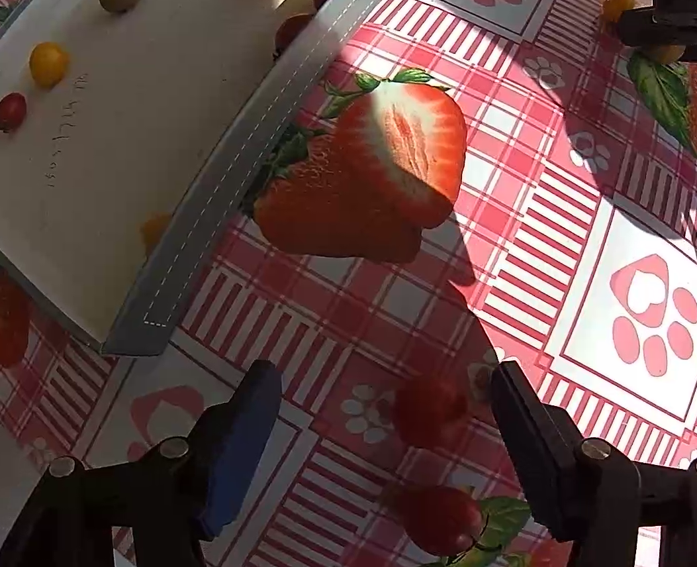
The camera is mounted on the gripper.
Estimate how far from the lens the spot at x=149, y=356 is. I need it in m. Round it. 0.13 m.
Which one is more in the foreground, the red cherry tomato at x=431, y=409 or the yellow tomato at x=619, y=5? The red cherry tomato.
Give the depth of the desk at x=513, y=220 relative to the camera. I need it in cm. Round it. 13 cm.
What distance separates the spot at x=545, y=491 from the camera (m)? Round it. 0.07 m.
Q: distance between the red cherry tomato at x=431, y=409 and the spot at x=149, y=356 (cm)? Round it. 10 cm.
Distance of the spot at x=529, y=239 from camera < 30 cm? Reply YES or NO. YES.
